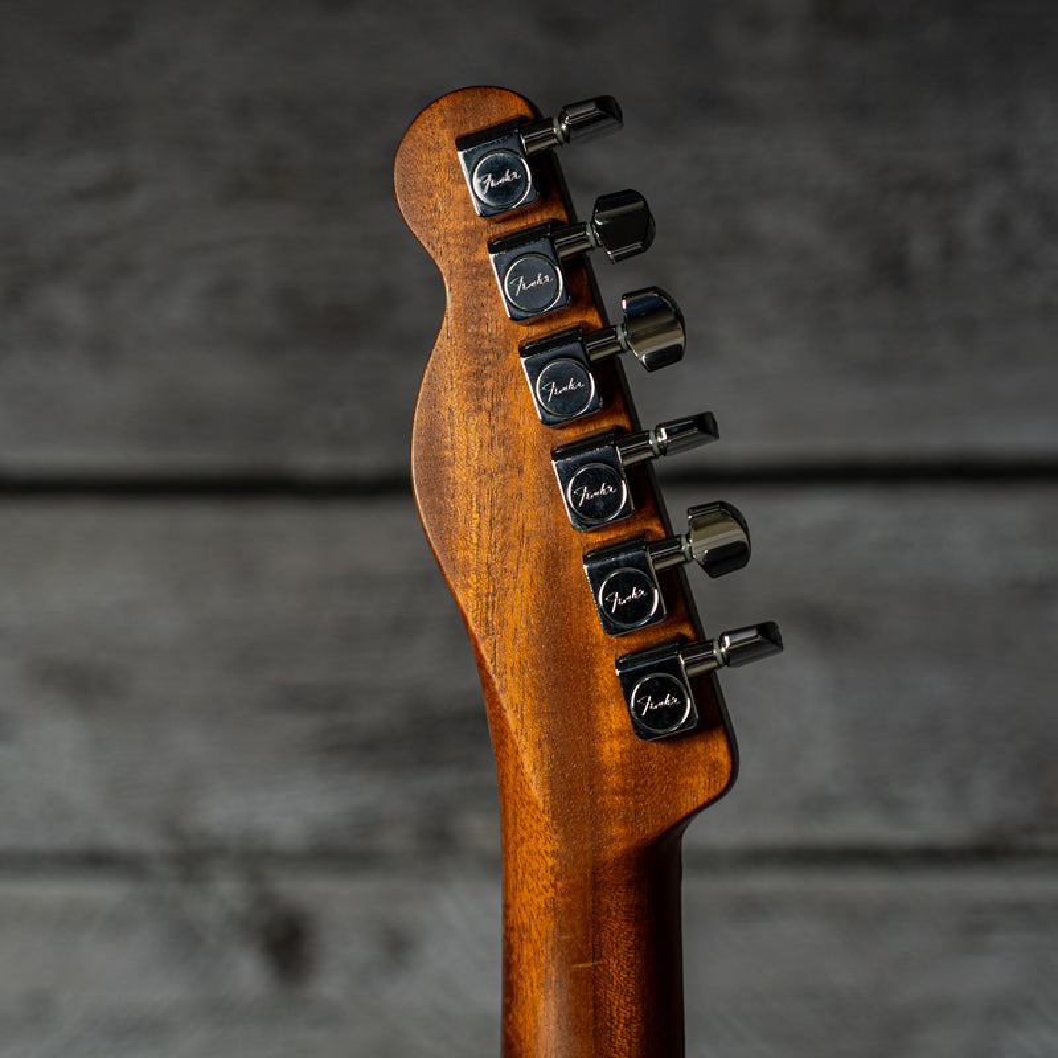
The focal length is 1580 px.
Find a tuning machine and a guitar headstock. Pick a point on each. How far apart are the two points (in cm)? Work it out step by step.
Tuning machine: at (561, 244), depth ≈ 35.7 cm
Guitar headstock: at (564, 486), depth ≈ 36.4 cm
Gap across the image ≈ 5.5 cm
Depth gap = 36.4 − 35.7 = 0.7 cm
Straight-line distance = √(gap across the image² + depth gap²) = √(5.5² + 0.7²) = 5.5 cm
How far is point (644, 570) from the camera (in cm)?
36.0
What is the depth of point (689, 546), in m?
0.357
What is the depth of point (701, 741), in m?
0.365
